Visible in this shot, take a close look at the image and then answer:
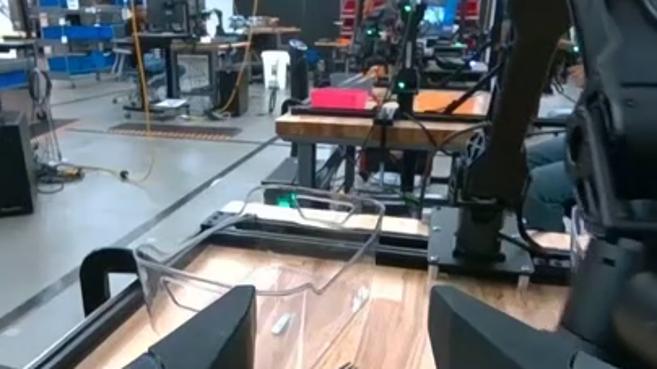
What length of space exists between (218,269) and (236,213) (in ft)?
0.491

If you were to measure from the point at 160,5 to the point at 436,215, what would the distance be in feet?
16.481

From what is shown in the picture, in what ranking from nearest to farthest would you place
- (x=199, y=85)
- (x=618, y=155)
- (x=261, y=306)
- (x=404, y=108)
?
(x=618, y=155), (x=261, y=306), (x=404, y=108), (x=199, y=85)

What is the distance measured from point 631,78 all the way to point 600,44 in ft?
0.106

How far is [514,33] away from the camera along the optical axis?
47.3cm

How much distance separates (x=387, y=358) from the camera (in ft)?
1.629

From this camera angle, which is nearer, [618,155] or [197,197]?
[618,155]

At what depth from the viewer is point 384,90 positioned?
2001 millimetres

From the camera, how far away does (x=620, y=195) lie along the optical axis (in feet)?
0.777

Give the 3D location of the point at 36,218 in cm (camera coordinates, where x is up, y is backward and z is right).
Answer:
(-20.8, -312.2, -179.0)

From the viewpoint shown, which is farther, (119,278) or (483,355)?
(119,278)

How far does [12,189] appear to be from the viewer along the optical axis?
3160mm

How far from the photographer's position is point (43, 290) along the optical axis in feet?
7.517

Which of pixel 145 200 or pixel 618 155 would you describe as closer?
pixel 618 155

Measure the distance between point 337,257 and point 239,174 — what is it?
3.395 metres

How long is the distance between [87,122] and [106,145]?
2.444ft

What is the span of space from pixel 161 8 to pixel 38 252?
3216mm

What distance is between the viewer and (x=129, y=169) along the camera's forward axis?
4097 mm

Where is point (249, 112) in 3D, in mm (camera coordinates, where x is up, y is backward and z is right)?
(776, -5805, -871)

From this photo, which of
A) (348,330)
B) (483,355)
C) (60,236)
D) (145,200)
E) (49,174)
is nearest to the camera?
(483,355)

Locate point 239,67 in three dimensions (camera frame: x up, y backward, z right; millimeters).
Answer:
(1189, -5435, -912)

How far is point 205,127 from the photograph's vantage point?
5289 millimetres

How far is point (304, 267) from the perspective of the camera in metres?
0.672
